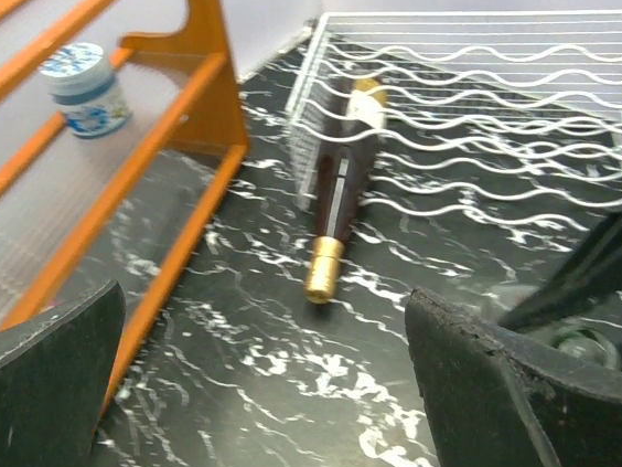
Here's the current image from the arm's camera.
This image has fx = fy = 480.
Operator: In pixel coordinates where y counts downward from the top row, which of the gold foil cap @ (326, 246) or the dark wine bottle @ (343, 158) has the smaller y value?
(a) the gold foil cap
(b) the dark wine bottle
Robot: b
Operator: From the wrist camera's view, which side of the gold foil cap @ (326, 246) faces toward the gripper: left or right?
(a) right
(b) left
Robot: b
